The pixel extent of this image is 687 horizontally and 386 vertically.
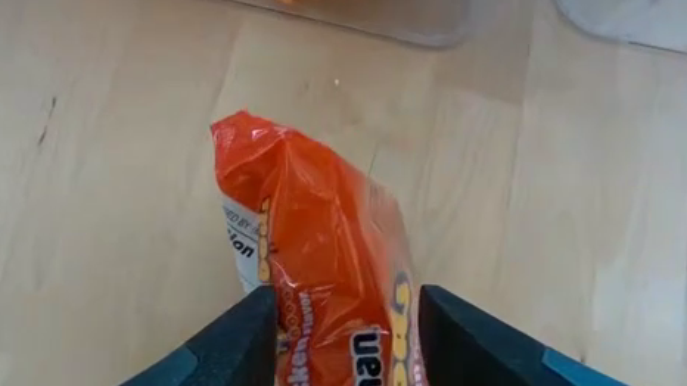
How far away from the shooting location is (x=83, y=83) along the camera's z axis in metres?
0.202

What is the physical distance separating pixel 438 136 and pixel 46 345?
0.191 m

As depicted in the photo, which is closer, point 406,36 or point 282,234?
point 282,234

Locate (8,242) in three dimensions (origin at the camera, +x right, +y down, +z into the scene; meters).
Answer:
(-0.135, 0.020, 0.179)

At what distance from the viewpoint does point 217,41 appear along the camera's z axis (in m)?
0.220

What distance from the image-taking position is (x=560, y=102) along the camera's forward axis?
251mm

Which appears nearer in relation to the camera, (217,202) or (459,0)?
(217,202)

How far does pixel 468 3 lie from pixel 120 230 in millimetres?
202

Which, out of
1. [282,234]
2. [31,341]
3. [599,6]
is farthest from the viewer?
[599,6]

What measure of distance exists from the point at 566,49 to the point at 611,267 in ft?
0.371

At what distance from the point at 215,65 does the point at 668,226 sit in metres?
0.232

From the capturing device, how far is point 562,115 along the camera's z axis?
249 millimetres

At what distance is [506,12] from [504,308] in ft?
0.494

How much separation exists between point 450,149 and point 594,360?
11.5cm

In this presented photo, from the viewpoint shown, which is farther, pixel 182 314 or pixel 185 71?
pixel 185 71

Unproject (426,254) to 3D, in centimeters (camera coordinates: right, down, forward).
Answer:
(3.7, 2.7, 21.6)

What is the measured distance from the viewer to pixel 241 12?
226 mm

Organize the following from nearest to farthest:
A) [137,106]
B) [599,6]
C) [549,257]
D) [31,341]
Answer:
[31,341] < [137,106] < [549,257] < [599,6]

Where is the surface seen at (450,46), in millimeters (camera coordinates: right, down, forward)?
(52, -72, 246)

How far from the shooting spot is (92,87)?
202mm

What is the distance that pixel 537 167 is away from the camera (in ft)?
0.784

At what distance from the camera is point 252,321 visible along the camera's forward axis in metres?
0.082

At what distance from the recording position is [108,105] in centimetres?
20.2
